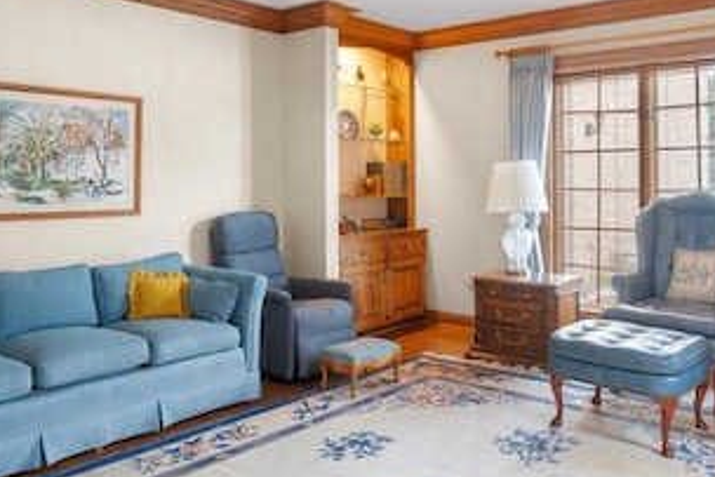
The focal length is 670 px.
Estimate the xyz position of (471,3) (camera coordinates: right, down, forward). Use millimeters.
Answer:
(931, -1902, 5177)

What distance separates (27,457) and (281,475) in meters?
1.24

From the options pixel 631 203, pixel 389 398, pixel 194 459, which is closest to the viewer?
pixel 194 459

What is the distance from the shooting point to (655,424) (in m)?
3.69

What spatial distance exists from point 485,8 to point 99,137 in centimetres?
309

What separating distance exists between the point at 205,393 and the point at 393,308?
237 cm

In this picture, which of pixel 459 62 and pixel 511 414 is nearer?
pixel 511 414

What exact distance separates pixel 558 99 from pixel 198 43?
116 inches

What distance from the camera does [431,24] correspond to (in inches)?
234

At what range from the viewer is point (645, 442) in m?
3.45

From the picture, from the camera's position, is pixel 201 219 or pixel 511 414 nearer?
pixel 511 414

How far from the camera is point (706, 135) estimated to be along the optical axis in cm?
468

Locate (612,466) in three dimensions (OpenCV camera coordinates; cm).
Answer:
(124, 109, 321)

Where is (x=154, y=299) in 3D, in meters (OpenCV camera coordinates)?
(-1.25, 0.36, 4.51)

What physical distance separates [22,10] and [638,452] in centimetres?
438

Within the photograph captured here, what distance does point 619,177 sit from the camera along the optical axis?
17.1 ft

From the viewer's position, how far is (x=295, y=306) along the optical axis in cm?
478

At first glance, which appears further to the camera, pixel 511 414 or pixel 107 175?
pixel 107 175

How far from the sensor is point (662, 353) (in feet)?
10.8

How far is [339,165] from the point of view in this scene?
6188 mm

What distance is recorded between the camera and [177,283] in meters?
4.57

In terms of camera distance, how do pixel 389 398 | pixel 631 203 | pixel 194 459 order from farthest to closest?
1. pixel 631 203
2. pixel 389 398
3. pixel 194 459

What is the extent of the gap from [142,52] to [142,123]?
50 centimetres
